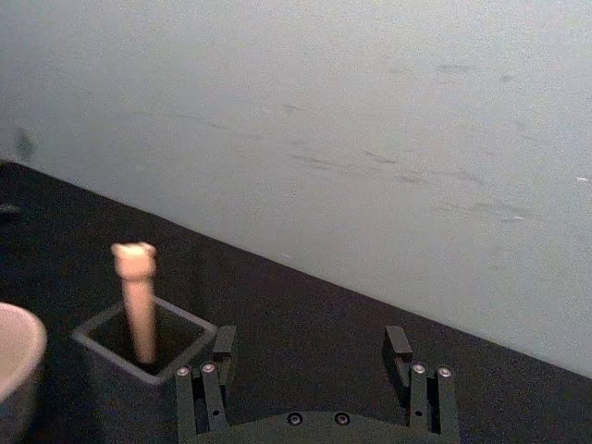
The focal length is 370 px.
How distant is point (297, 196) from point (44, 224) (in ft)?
1.31

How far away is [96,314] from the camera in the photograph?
396mm

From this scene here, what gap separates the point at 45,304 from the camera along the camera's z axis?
401mm

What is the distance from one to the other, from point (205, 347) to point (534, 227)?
34.8 cm

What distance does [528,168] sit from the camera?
0.36m

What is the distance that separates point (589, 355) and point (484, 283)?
0.419 ft

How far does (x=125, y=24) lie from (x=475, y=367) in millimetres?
641

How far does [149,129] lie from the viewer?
57.5 cm

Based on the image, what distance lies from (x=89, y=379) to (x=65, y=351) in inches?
1.84

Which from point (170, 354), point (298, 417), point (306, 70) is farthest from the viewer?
point (306, 70)

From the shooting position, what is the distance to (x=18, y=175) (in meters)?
0.72

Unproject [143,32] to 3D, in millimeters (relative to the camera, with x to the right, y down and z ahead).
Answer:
(-215, -272, 518)

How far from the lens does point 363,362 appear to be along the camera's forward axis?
374mm

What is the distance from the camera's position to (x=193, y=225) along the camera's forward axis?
600 millimetres

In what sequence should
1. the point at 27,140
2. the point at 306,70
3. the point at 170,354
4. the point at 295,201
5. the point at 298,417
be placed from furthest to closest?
the point at 27,140 > the point at 295,201 > the point at 306,70 > the point at 170,354 > the point at 298,417

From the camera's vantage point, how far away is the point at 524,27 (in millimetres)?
323

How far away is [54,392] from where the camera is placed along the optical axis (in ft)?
1.01

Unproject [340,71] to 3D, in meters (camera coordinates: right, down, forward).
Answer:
(0.053, -0.170, 0.411)

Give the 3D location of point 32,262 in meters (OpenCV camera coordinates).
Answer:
(-0.339, 0.052, 0.469)

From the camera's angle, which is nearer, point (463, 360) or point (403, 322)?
point (463, 360)

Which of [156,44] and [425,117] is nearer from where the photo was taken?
[425,117]

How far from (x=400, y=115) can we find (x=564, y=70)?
0.483 feet

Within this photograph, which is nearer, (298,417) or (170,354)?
(298,417)
